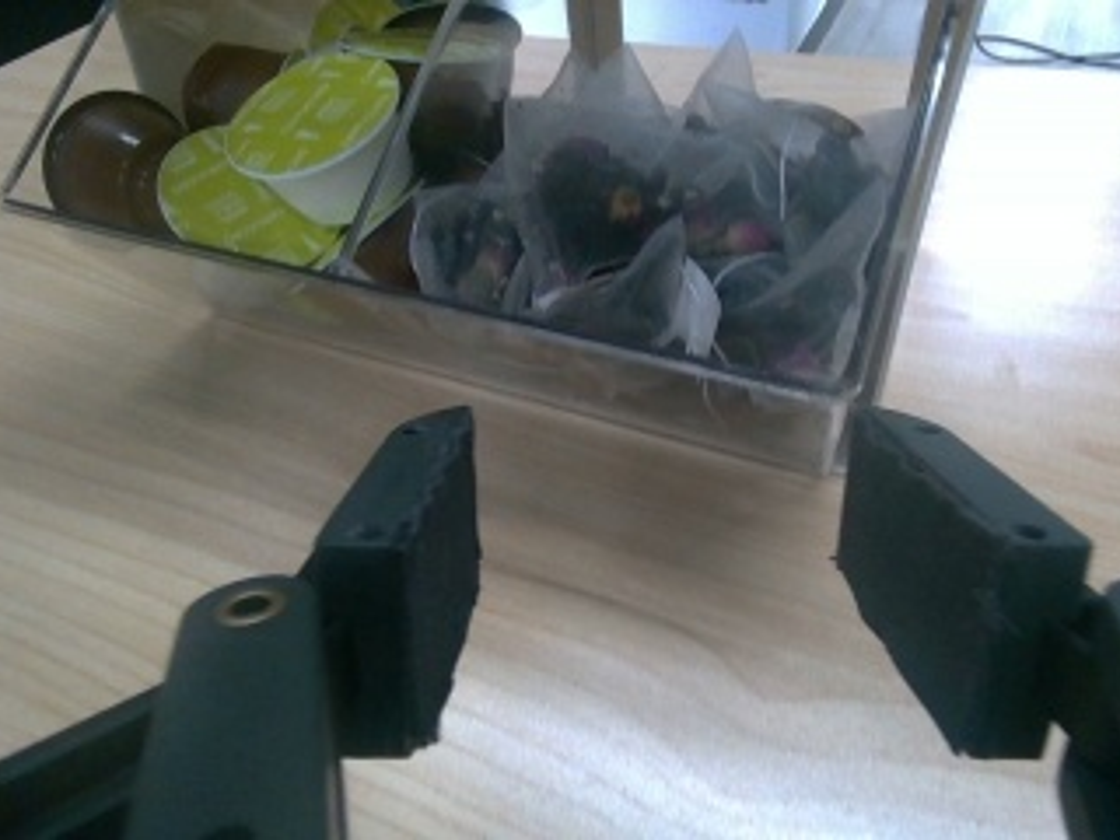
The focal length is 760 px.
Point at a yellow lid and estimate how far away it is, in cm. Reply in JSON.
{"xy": [323, 110], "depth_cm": 21.6}
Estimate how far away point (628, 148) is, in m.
0.215
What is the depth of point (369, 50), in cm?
22.9
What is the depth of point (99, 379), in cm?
29.2
